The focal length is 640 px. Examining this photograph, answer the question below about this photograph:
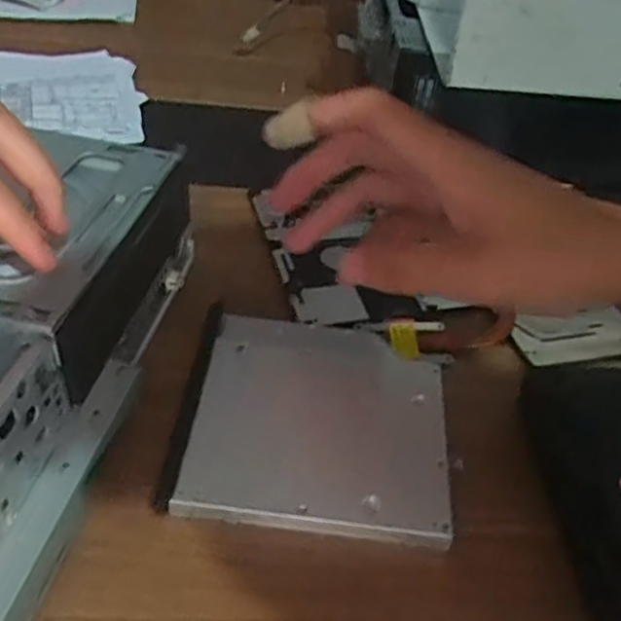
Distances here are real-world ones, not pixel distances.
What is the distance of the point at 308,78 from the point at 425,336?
41.6 cm

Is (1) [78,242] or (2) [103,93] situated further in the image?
(2) [103,93]

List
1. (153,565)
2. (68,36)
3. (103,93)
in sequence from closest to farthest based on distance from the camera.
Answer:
(153,565) → (103,93) → (68,36)

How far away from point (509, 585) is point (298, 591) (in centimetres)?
9.3

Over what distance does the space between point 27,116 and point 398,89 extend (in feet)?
1.00

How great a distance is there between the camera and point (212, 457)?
12.79 inches

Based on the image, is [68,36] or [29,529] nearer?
[29,529]

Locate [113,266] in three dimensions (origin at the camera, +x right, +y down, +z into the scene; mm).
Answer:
(-90, -20, 293)

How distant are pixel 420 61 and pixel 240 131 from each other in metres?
0.25

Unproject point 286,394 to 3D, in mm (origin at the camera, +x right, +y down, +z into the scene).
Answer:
(-13, 45, 341)

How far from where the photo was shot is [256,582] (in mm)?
270

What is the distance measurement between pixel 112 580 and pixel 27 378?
3.68 inches

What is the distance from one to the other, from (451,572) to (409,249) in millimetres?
143

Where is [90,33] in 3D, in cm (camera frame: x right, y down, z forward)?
(-25.5, -32.1, 74.4)

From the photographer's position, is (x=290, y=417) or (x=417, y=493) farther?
(x=290, y=417)

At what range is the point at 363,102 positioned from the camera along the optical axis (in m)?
0.25

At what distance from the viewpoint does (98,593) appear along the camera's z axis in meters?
0.26

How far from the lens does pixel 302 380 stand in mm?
343

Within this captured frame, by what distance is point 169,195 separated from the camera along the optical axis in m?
0.37

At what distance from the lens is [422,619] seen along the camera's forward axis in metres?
0.27

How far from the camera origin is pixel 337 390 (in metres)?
0.34

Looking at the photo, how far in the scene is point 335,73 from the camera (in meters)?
0.65

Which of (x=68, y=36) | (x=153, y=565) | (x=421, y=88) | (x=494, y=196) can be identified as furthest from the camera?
(x=68, y=36)
